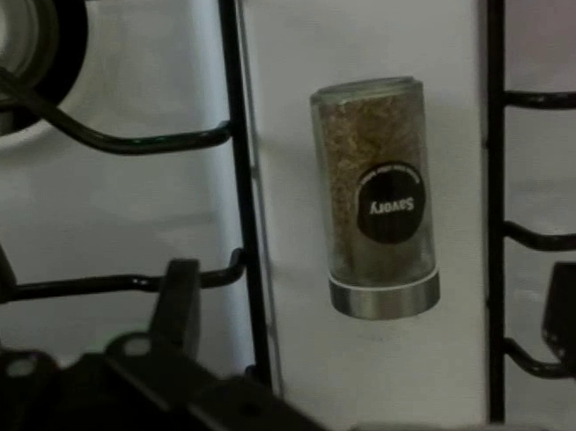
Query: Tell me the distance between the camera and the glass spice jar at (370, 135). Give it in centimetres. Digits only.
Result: 24.1
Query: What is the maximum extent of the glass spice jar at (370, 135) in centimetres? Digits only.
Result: 9.3
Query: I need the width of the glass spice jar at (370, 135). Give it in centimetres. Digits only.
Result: 4.1
